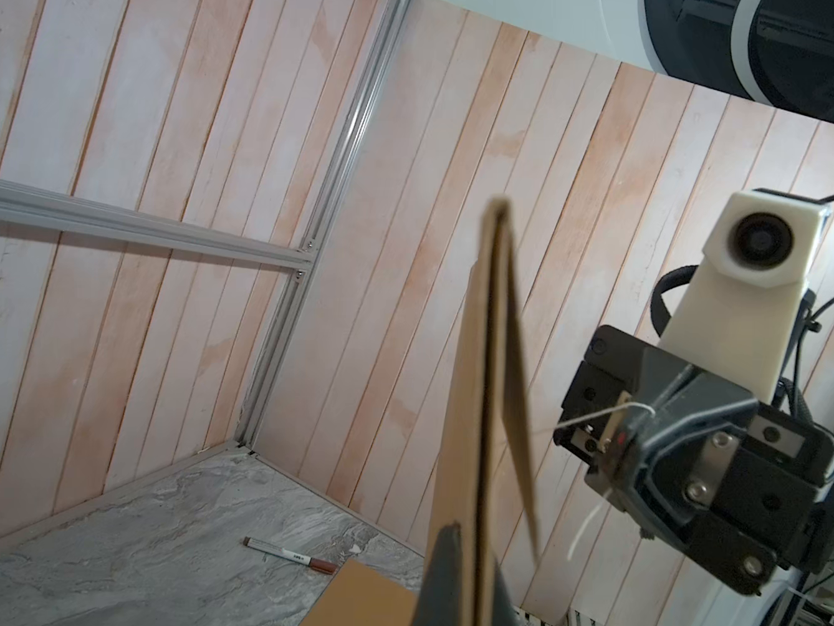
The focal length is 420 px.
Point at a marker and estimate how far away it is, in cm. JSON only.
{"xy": [317, 564], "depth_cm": 61.9}
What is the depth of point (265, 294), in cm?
80.7
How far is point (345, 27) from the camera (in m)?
0.751
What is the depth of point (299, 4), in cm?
64.6
